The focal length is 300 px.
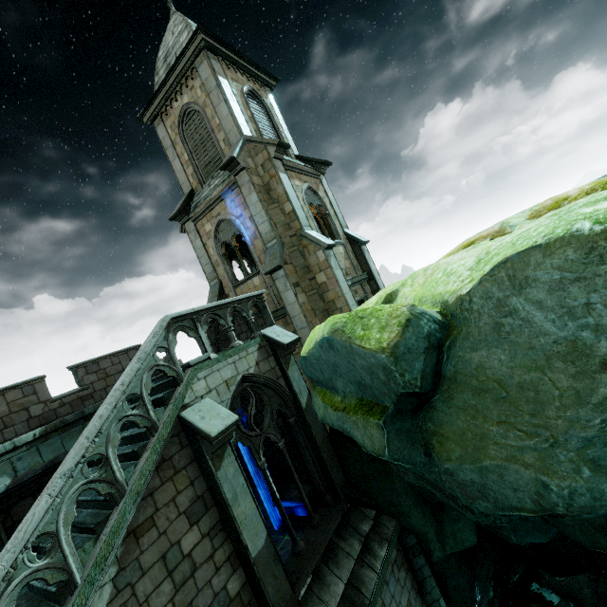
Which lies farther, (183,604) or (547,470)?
(183,604)

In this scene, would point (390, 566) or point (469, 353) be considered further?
point (390, 566)

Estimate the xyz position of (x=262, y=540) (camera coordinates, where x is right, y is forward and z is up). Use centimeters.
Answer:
(-86, 635, -495)

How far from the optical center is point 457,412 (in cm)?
423

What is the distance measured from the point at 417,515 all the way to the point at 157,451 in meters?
7.41

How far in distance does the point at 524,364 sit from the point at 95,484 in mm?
6475

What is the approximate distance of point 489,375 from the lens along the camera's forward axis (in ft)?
12.7

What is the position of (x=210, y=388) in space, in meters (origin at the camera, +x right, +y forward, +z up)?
(-2.14, 6.96, -1.95)

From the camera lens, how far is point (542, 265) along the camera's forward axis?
11.0 ft

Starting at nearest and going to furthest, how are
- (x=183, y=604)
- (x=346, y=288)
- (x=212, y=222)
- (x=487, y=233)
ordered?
(x=183, y=604), (x=487, y=233), (x=346, y=288), (x=212, y=222)

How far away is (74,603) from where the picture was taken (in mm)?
4176

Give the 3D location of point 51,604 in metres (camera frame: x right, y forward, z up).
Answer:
(-3.70, 4.46, -4.42)

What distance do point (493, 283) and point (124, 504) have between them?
651 centimetres

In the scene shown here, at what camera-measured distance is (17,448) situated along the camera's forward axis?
596 centimetres

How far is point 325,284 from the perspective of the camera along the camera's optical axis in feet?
42.1

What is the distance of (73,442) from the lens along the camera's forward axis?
6.72 m

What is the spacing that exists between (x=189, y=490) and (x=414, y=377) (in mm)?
5045

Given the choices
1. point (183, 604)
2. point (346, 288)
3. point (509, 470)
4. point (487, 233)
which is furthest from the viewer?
point (346, 288)

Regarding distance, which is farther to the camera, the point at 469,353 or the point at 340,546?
the point at 340,546

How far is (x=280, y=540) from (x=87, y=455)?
7.55 meters

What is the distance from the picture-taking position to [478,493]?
408 centimetres

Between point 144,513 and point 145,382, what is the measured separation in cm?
226

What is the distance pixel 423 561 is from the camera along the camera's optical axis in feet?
29.4
